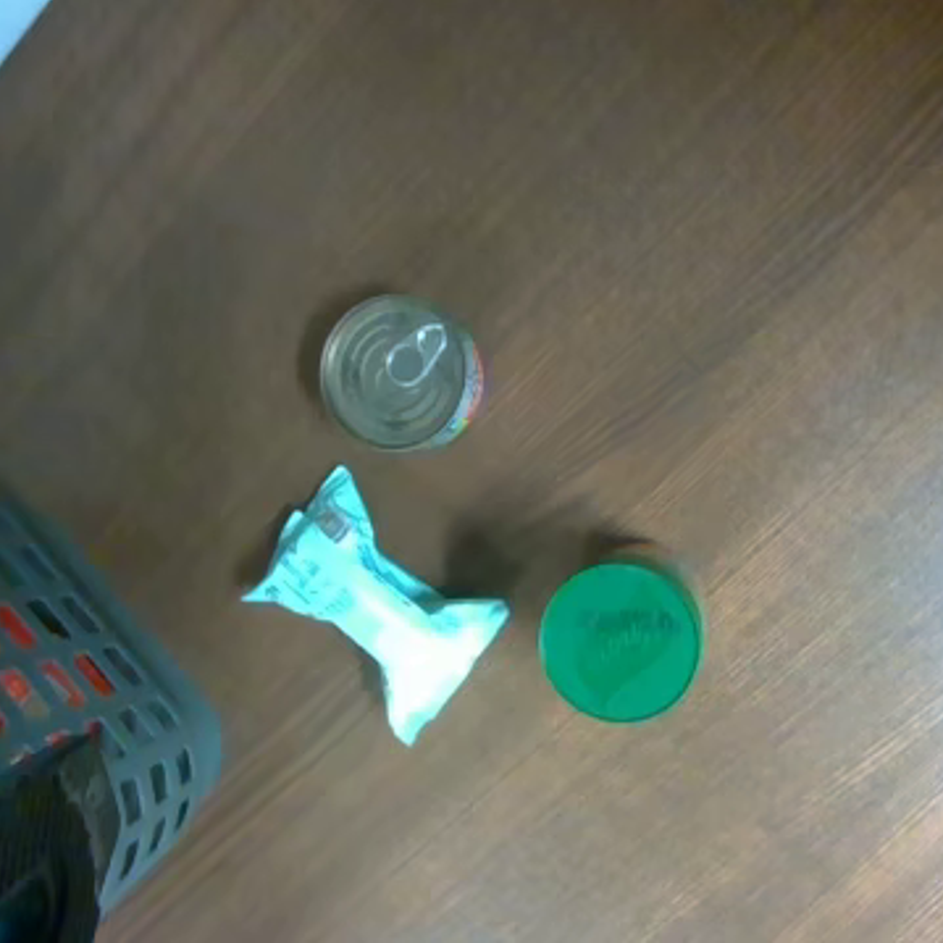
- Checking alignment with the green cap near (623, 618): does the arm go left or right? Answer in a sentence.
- Aligning the TCP with the green cap near (623, 618) requires a shift to the right.
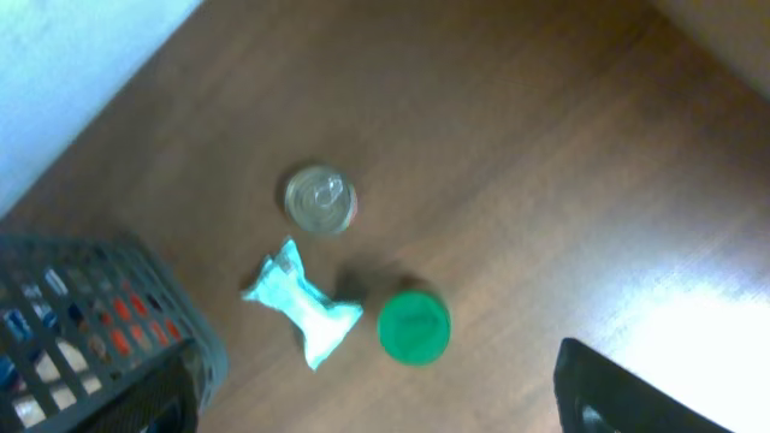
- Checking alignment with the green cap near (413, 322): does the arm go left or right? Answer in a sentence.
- Aligning the TCP with the green cap near (413, 322) requires a shift to the right.
